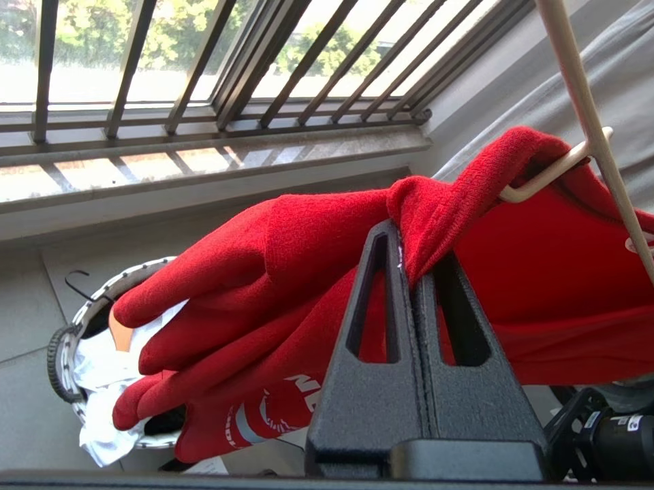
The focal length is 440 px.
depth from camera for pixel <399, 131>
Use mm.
~1728 mm.
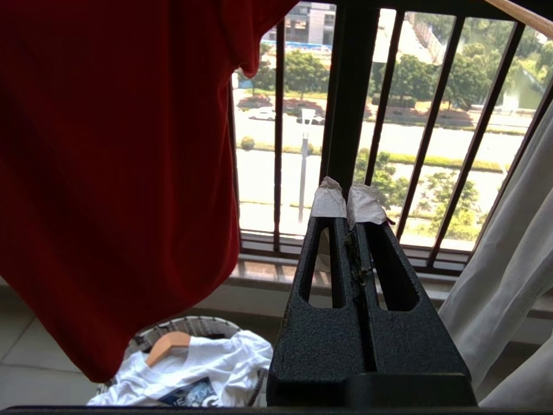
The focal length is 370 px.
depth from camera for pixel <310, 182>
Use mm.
~1192 mm.
